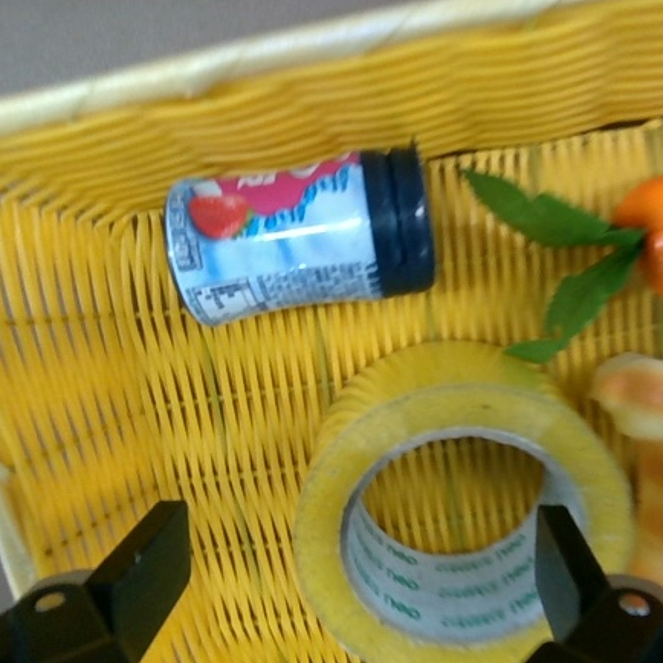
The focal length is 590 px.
Input: After the gripper moves 4 cm in its pointing direction, are the fingertips short of the point level with the yellow woven tray at (92, 404)? Yes or no?
Output: yes
Input: The yellow woven tray at (92, 404) right of hand? Yes or no?
Output: no
Input: To get to the tape at (397, 605) in this view, which way must the yellow woven tray at (92, 404) slide, left or right?
Output: right
Input: If the robot picked up the tape at (397, 605), which way would it have to carry it in the image to reach the yellow woven tray at (92, 404), down or up?
Output: up
Input: Suppose the gripper extends 9.9 cm forward. Do the fingertips end up short of the point level with the tape at (397, 605)? Yes or no?
Output: no
